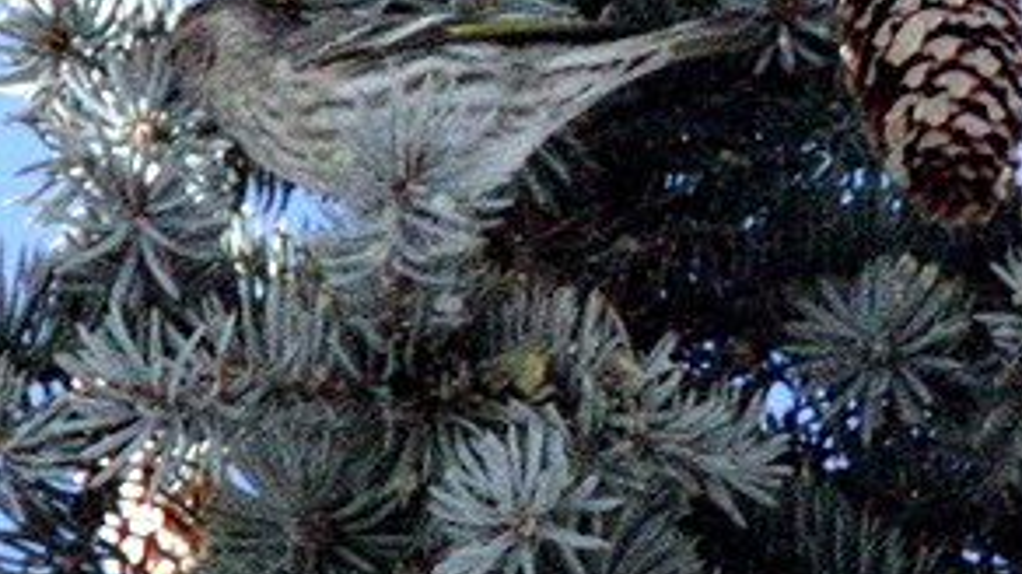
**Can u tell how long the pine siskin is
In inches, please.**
4.7 inches

